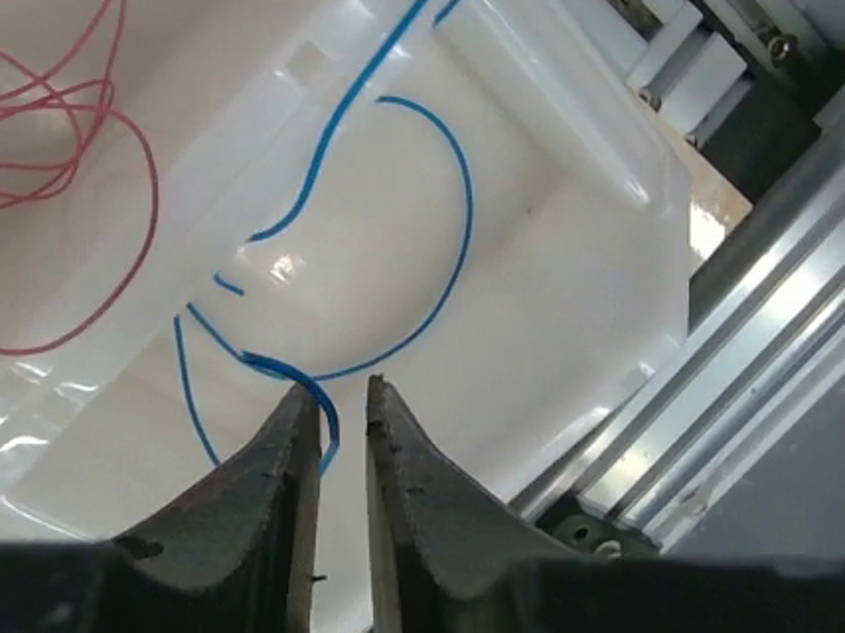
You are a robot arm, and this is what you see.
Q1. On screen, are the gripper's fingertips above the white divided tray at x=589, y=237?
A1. no

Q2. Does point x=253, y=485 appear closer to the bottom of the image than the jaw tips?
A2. yes

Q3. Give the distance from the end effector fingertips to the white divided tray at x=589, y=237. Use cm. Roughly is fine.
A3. 12

